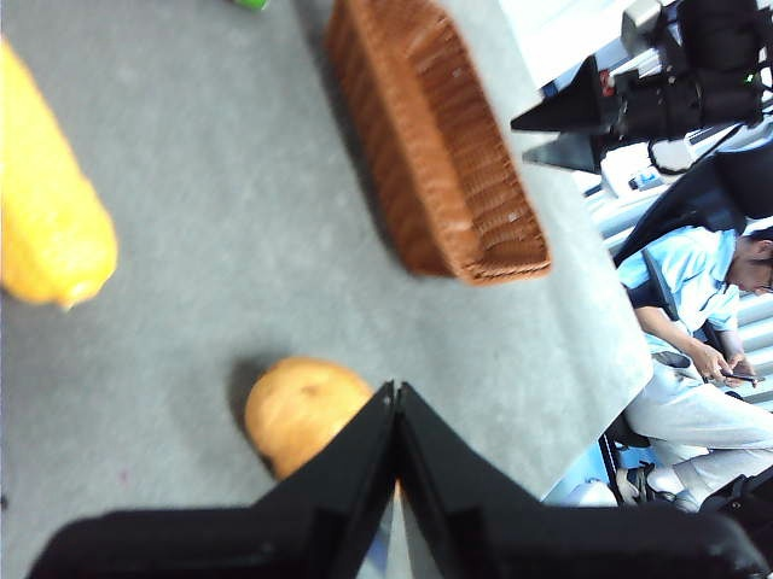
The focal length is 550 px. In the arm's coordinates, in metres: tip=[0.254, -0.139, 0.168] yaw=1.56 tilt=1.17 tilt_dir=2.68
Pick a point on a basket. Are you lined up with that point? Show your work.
Basket: at (454, 204)
Going straight down, the gripper lands at: (114, 514)
Error right in the image ≈ 0.240 m
Error up in the image ≈ 0.337 m
Image right, in the arm's axes = (cos(yaw), sin(yaw)) = (cos(1.56), sin(1.56)) = (0.011, 1.000)
Image up, in the arm's axes = (-sin(yaw), cos(yaw)) = (-1.000, 0.011)
Move = error right × image right + error up × image up = 0.240 × (0.011, 1.000) + 0.337 × (-1.000, 0.011) = (-0.334, 0.244) m
Goal = tip + move = (0.254, -0.139) + (-0.334, 0.244) = (-0.080, 0.105) m
Length of the move = √((-0.334)² + 0.244²) = 0.414 m
Lined up (within 0.02 m)? 0.414 ≥ 0.02, so no
